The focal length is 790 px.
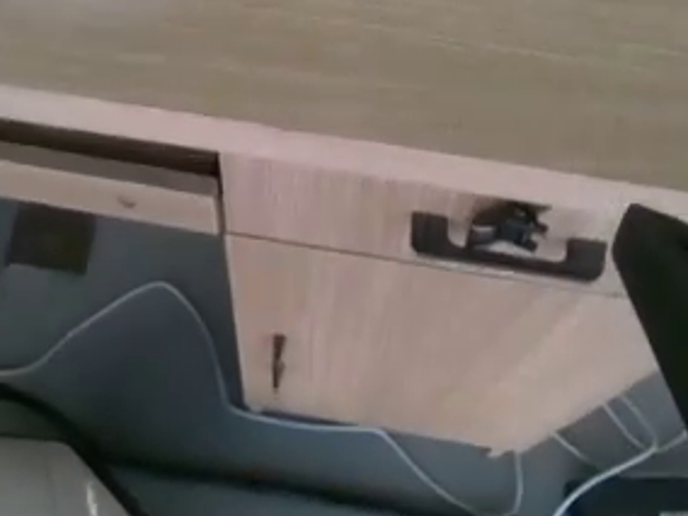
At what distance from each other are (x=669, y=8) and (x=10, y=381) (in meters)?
0.857

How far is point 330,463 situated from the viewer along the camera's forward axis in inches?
39.12

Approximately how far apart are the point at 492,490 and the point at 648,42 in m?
0.741

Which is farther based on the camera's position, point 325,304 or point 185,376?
point 185,376

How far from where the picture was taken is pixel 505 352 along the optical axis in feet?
1.910

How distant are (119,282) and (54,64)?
2.361 ft

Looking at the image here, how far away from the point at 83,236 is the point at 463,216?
31.12 inches

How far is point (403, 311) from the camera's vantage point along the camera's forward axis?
0.536 m

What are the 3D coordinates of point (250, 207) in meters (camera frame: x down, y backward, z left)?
(-0.028, -0.435, 0.052)

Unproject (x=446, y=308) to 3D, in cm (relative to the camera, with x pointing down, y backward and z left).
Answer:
(3.3, -52.1, -6.4)

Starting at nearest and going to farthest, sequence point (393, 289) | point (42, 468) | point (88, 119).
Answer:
point (88, 119) < point (393, 289) < point (42, 468)

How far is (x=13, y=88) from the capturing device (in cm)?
35.4

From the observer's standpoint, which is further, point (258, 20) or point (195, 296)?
point (195, 296)

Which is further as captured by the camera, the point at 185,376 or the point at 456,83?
the point at 185,376

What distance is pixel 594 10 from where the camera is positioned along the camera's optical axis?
0.413 metres

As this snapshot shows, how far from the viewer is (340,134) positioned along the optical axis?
361 mm

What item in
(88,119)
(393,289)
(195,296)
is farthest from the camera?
(195,296)

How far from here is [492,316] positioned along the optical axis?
52.6 centimetres

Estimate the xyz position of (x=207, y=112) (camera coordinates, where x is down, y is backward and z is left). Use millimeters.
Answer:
(-66, -357, 63)

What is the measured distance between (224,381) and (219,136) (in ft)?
2.271

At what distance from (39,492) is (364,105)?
64.9 cm

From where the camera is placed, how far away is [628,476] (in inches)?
41.86

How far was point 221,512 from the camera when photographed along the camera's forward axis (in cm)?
98.2
